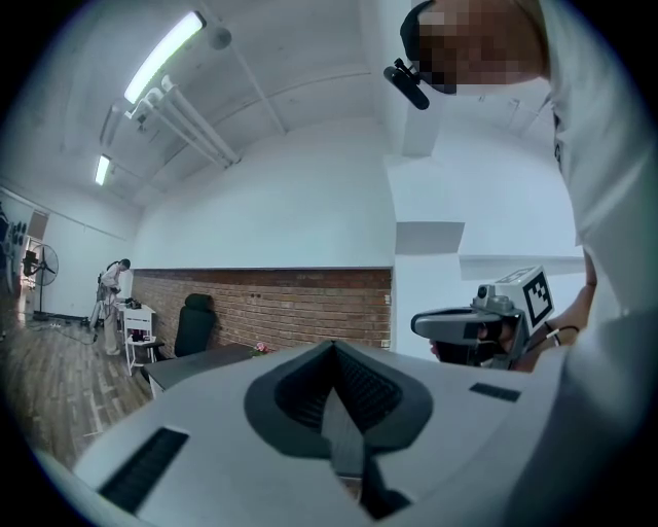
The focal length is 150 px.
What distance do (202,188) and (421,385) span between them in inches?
106.35

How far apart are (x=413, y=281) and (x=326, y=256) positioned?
1.887ft

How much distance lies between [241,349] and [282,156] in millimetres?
1875

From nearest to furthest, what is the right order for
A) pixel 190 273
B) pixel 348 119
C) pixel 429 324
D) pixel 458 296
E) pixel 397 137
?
pixel 429 324
pixel 458 296
pixel 397 137
pixel 348 119
pixel 190 273

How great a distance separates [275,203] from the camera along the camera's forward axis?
126.7 cm

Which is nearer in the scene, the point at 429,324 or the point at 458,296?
the point at 429,324

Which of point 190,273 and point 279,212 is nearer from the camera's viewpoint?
point 279,212

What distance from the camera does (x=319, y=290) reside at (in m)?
1.155

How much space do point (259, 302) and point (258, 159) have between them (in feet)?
5.188

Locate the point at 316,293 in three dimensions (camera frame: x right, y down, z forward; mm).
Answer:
(-102, 227, 1155)

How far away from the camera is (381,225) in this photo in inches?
40.09

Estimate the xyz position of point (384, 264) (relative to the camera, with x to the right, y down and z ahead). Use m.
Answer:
(0.347, 0.001, 0.958)

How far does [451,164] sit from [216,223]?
2231 millimetres

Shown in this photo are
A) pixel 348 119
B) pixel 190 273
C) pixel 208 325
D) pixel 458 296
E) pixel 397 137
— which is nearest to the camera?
pixel 458 296

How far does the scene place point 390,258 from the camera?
95.8 centimetres

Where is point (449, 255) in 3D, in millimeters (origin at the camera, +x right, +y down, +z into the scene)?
(740, -50, 817)

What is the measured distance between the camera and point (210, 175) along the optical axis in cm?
172.8

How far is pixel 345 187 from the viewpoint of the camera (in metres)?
1.143

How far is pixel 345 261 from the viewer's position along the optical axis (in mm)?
1013

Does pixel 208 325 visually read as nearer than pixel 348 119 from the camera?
Yes

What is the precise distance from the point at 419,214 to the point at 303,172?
1.054 m

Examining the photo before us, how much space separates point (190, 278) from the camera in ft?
5.097

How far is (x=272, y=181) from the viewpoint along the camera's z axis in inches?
52.87
